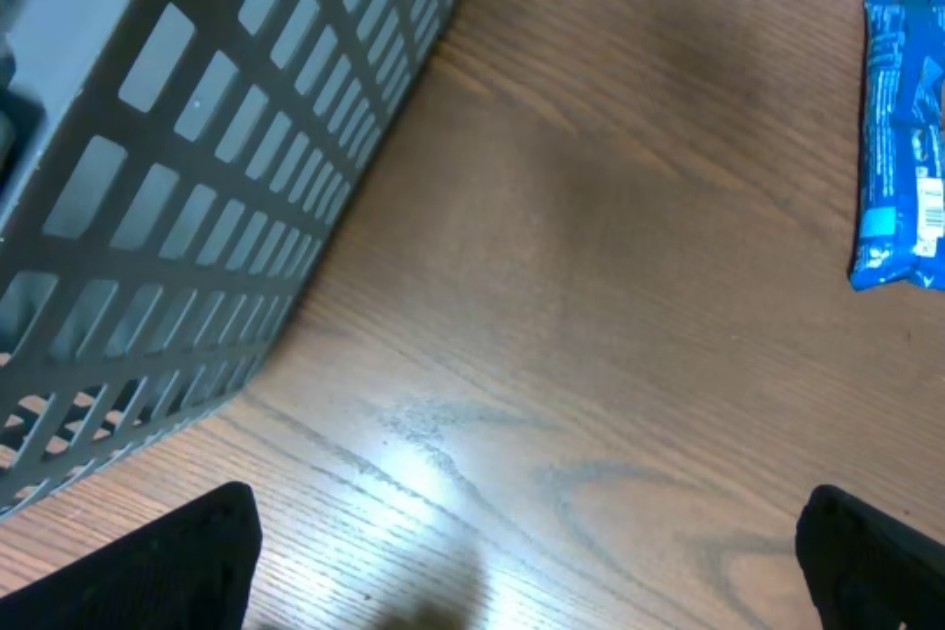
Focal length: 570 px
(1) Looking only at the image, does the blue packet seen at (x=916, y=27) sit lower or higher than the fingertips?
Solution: higher
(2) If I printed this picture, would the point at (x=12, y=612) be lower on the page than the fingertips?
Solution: yes
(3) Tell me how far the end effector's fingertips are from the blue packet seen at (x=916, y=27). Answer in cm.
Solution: 42.3 centimetres
